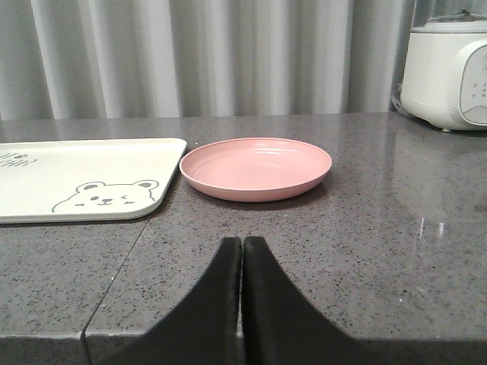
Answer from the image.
how far in front of the tool tip is the pink plate, along the approach
Use centimetres. Return JSON.
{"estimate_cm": 37.8}
